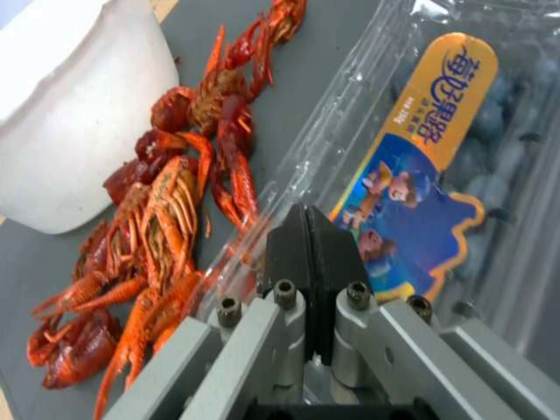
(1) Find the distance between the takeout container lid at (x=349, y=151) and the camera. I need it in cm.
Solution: 18.1 cm.
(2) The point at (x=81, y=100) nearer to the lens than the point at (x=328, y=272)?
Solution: Nope.
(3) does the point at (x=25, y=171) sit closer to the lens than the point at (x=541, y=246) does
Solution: Nope.
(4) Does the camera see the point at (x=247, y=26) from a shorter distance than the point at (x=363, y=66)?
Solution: Nope.
